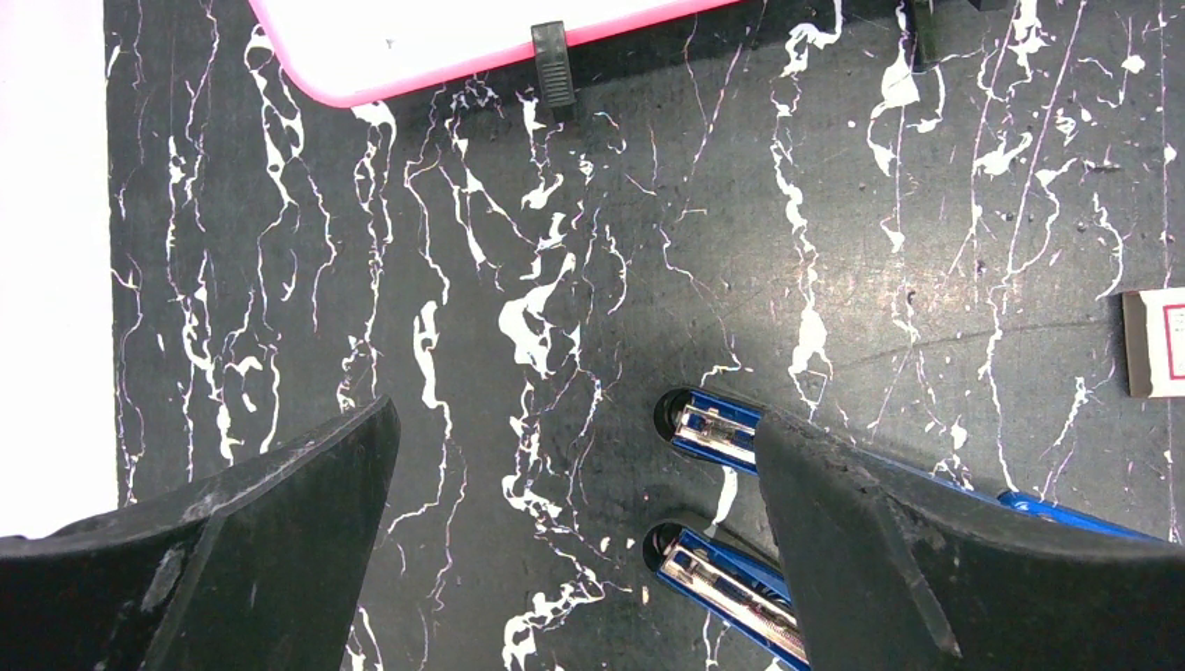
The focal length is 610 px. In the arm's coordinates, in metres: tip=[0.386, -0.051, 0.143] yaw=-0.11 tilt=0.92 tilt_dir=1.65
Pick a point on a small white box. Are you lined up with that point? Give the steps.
Small white box: at (1153, 308)
Where the gripper would land if it went straight down: (644, 387)
Offset right in the picture ≈ 0.185 m
Offset up in the picture ≈ 0.031 m
Picture right, in the arm's axes = (cos(yaw), sin(yaw)) = (cos(-0.11), sin(-0.11)) = (0.994, -0.110)
Picture up, in the arm's axes = (-sin(yaw), cos(yaw)) = (0.110, 0.994)
Move = offset right × picture right + offset up × picture up = 0.185 × (0.994, -0.110) + 0.031 × (0.110, 0.994) = (0.187, 0.010) m
Target = tip + move = (0.386, -0.051) + (0.187, 0.010) = (0.573, -0.041) m
Distance to move = √(0.187² + 0.010²) = 0.187 m
Lined up (within 0.02 m)? 0.187 ≥ 0.02, so no
